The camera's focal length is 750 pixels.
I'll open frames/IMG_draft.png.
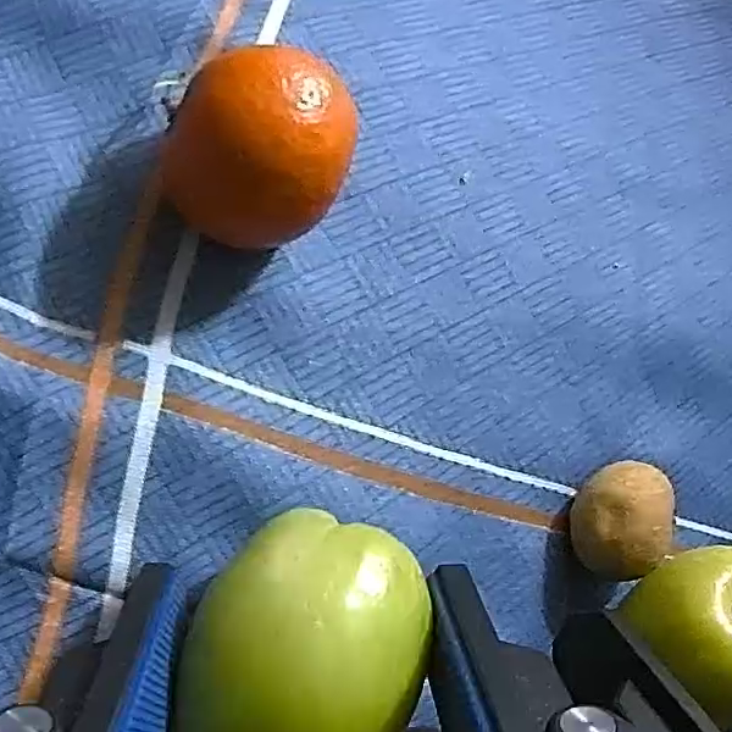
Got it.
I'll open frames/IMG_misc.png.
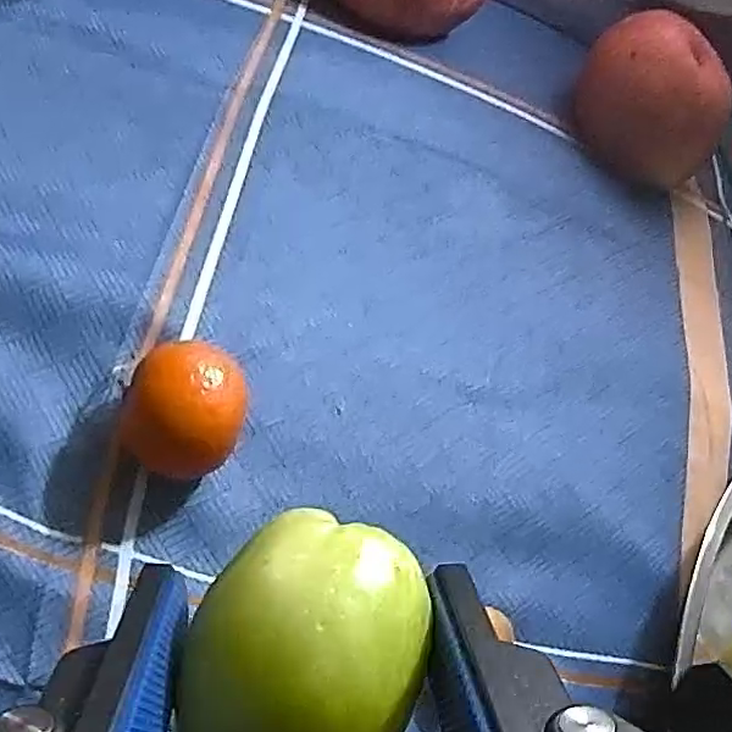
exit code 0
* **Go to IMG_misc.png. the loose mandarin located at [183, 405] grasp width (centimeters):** 3.1
